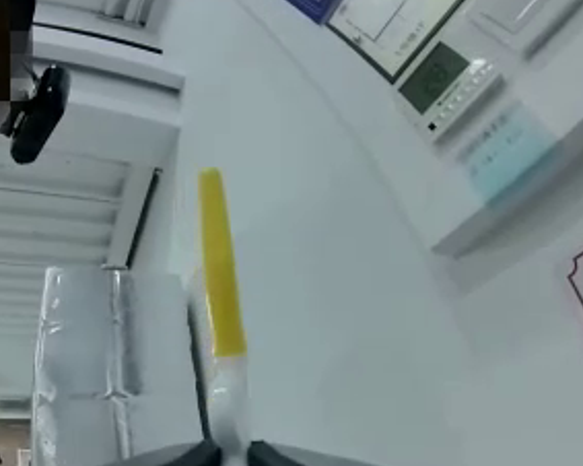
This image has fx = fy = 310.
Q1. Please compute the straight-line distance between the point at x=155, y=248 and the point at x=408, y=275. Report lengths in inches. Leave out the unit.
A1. 46.7

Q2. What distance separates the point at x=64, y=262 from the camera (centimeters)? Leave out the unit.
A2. 187.9

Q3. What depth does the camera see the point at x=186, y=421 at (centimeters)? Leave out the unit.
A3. 56.6

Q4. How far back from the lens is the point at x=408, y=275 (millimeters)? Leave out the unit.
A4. 342

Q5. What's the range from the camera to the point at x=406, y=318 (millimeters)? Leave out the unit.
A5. 330

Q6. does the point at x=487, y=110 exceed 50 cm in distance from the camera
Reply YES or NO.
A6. NO

